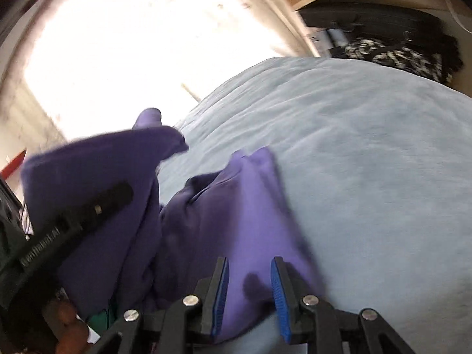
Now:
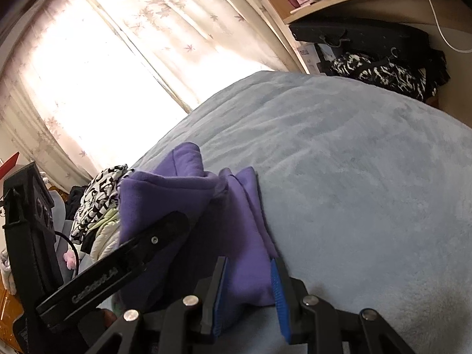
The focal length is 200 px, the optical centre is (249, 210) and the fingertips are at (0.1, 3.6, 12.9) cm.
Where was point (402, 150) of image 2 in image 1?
[432, 127]
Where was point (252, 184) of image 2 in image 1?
[269, 165]
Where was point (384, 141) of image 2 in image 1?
[412, 117]
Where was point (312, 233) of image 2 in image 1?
[343, 216]
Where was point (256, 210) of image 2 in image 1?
[275, 192]
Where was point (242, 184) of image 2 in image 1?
[258, 166]
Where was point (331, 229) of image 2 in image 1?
[366, 210]
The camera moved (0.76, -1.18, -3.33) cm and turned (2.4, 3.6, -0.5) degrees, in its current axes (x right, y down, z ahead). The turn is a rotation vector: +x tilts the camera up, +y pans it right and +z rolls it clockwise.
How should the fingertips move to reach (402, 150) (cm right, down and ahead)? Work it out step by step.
Same point in image 1: (432, 127)
Lens distortion: too large to triangulate
Estimated depth ≈ 19.1 cm
Right of the camera ≈ 19.4 cm
Down from the camera ≈ -7.6 cm
From the fingertips = (right, down, depth) - fingertips = (19.4, -7.6, 19.1) - (0.1, 3.6, 12.9) = (19.3, -11.2, 6.2) cm
Is that point where the fingertips would close? no
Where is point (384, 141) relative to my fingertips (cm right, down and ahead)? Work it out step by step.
Same point in image 1: (412, 117)
Lens distortion: too large to triangulate
Estimated depth ≈ 21.8 cm
Right of the camera ≈ 18.7 cm
Down from the camera ≈ -9.6 cm
From the fingertips = (right, down, depth) - fingertips = (18.7, -9.6, 21.8) - (0.1, 3.6, 12.9) = (18.6, -13.2, 8.9) cm
Is that point where the fingertips would close? no
